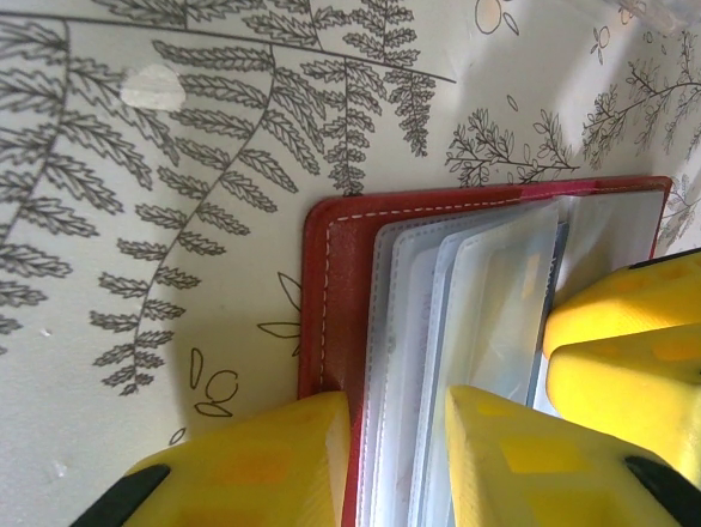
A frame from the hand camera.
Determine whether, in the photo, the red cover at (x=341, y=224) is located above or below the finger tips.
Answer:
above
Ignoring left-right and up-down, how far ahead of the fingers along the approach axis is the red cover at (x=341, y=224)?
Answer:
6 mm
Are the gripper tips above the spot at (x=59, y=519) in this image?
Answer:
yes
